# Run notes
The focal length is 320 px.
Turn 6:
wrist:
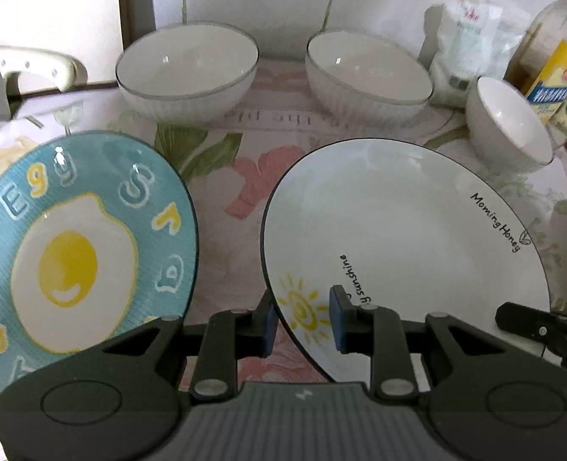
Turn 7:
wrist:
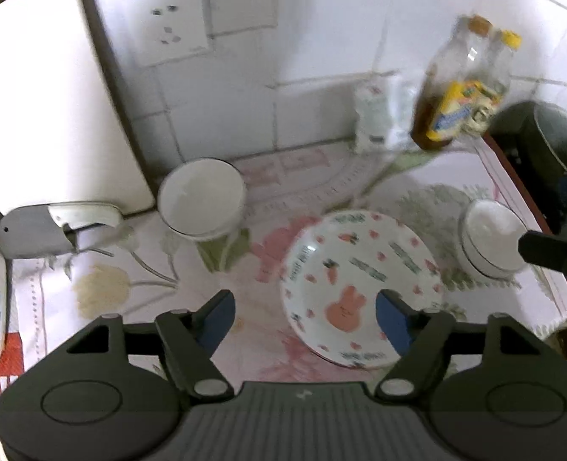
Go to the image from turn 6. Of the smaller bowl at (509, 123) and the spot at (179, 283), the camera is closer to the spot at (179, 283).
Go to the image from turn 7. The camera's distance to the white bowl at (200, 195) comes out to 444 mm.
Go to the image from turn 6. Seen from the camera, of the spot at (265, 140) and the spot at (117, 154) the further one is the spot at (265, 140).
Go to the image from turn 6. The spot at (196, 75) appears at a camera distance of 251 mm.
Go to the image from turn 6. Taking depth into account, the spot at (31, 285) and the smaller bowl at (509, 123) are 479 mm apart.
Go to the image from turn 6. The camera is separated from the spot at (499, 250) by 186 mm.
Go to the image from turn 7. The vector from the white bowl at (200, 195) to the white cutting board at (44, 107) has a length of 255 mm.
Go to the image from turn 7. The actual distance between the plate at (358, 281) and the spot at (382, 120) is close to 248 mm.
